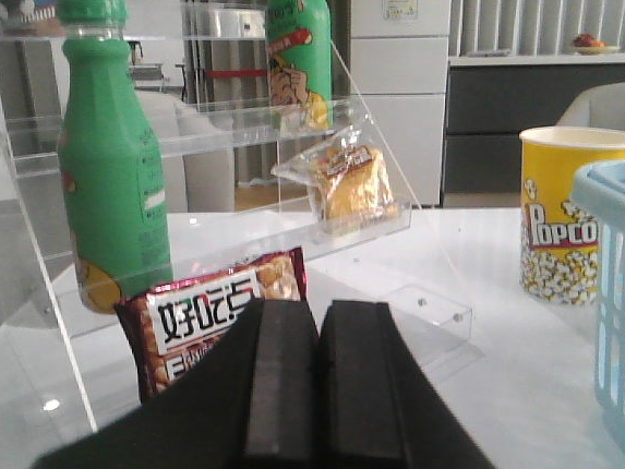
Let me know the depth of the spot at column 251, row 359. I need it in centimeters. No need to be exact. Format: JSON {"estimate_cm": 9}
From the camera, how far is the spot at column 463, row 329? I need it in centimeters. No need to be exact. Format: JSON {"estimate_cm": 53}
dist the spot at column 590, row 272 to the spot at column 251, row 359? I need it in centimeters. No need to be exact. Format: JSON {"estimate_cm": 57}
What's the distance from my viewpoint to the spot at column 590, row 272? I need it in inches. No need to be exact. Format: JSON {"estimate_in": 23}
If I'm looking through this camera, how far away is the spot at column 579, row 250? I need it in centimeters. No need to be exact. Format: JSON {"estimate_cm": 56}
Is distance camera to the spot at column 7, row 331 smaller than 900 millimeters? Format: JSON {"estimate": true}
